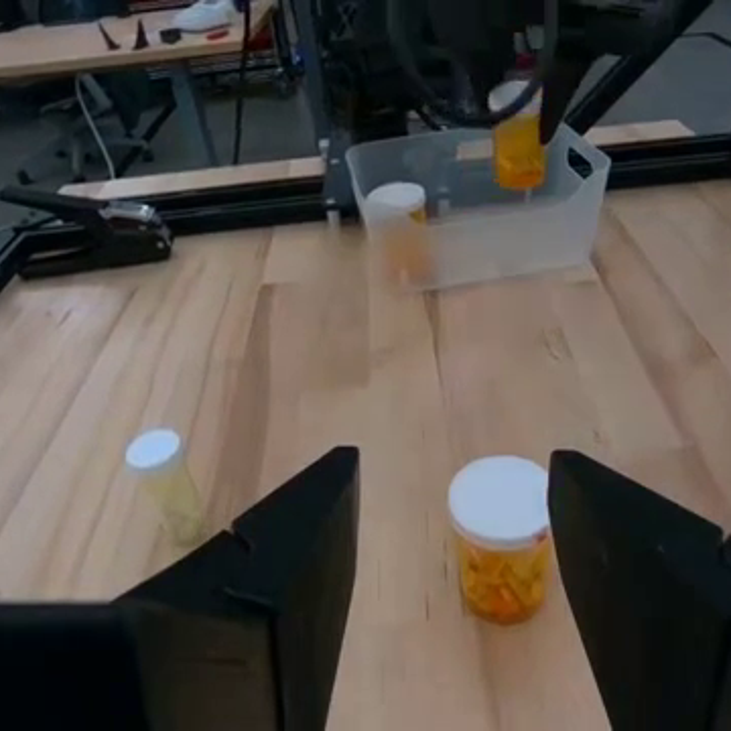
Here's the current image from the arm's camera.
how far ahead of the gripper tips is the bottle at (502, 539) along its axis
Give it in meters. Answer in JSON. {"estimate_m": 0.120}
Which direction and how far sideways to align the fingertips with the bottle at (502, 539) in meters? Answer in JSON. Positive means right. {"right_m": 0.027}
